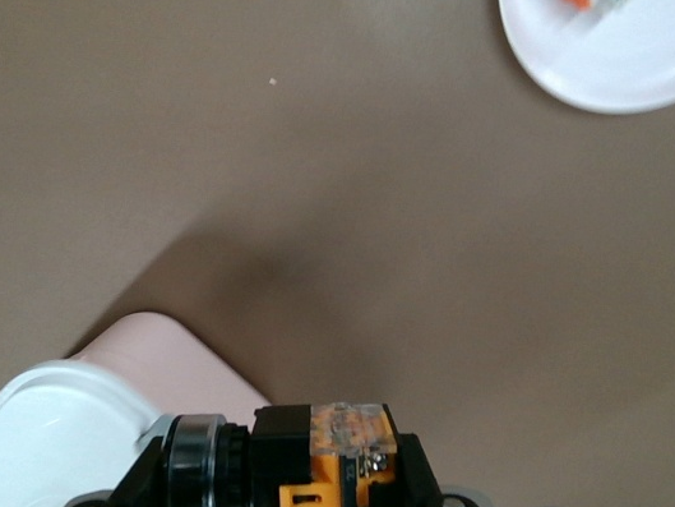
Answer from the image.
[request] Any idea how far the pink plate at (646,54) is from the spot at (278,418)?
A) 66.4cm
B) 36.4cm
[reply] B
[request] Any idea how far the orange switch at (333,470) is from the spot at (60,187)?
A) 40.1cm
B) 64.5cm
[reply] A
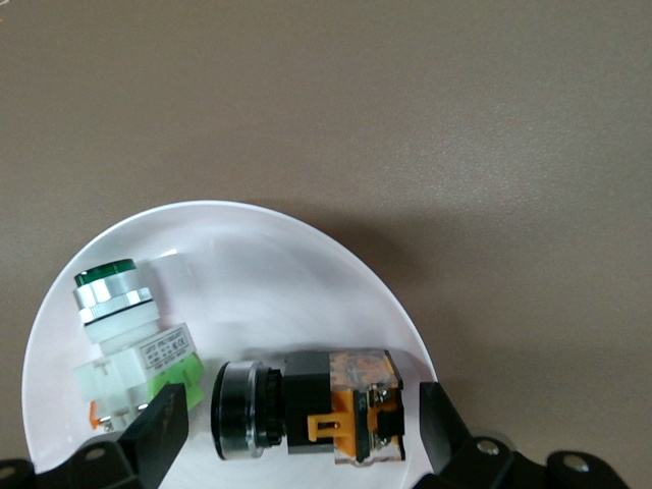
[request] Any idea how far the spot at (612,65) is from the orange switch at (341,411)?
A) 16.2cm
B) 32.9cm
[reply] A
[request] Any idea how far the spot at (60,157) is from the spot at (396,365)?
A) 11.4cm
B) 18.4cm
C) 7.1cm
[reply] B
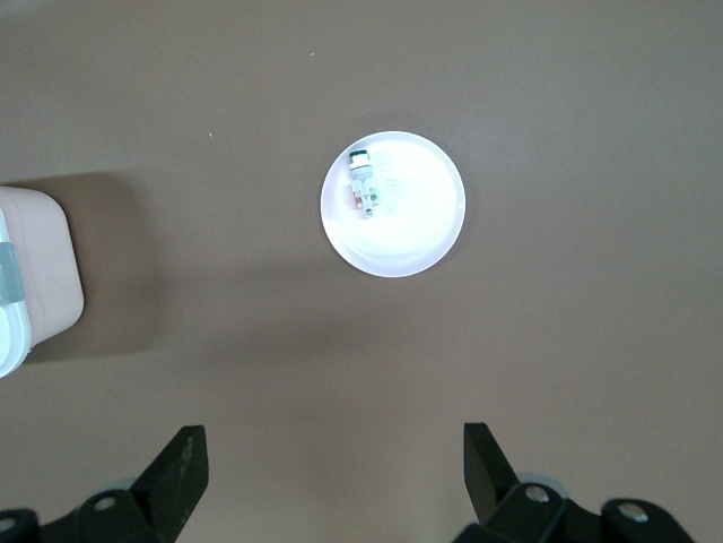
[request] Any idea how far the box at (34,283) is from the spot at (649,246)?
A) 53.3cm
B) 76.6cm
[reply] B
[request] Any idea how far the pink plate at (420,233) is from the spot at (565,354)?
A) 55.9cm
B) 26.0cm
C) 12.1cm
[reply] B
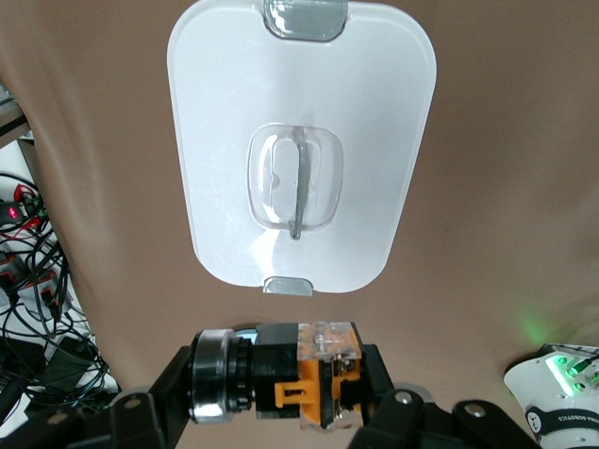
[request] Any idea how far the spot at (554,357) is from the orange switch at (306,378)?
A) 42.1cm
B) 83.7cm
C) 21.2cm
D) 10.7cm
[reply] B
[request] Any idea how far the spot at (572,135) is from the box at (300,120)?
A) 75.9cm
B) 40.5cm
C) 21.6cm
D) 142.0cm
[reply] B
